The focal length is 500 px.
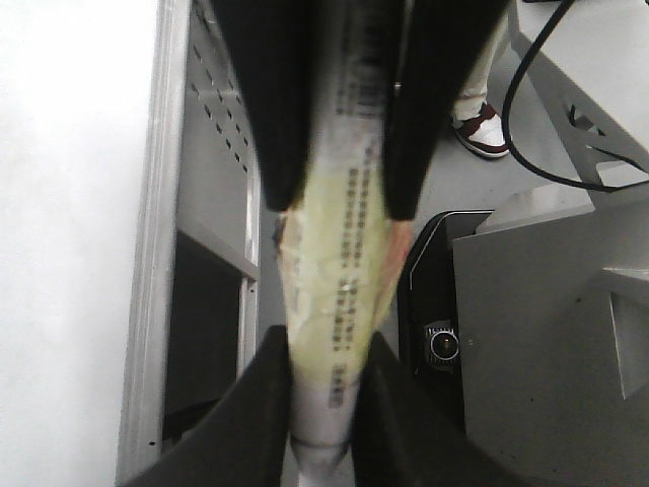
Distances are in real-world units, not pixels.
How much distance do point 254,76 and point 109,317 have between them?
20.0 cm

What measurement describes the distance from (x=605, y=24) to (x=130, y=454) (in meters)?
0.452

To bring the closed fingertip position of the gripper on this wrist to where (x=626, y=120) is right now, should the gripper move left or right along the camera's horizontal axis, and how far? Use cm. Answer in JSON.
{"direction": "right", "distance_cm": 23.5}

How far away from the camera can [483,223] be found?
93.0 centimetres

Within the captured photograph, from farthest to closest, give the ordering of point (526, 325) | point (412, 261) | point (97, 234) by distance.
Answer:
point (412, 261) → point (526, 325) → point (97, 234)

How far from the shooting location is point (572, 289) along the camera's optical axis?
0.557 metres

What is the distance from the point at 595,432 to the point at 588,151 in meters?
0.283

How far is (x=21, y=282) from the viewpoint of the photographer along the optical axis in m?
0.217

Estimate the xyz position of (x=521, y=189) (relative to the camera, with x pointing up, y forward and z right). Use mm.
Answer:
(76, 1120, 438)

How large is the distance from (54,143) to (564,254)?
52.8 centimetres

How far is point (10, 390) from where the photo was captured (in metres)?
0.207

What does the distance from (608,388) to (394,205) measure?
1.679 feet

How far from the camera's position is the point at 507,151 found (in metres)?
1.110

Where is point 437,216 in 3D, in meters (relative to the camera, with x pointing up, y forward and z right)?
(0.014, 1.009, 0.227)

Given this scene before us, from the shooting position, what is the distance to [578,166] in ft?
1.619

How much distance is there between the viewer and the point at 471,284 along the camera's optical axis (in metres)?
0.800

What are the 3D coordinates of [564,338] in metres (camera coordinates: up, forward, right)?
(-0.129, 0.565, 0.268)

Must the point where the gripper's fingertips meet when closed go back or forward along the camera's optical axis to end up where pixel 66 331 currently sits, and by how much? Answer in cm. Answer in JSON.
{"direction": "forward", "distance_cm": 11.0}

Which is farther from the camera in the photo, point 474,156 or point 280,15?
point 474,156

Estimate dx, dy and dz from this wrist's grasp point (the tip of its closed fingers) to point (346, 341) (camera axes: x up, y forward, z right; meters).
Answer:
(0.011, -0.021, 0.004)

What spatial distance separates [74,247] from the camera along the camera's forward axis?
0.235m

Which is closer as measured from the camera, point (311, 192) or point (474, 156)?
point (311, 192)

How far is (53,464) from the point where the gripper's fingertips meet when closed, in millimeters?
166

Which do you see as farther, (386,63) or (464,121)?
(464,121)

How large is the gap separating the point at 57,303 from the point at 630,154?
0.425 meters

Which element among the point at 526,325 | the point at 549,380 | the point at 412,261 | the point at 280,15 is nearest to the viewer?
the point at 280,15

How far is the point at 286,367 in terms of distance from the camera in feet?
0.308
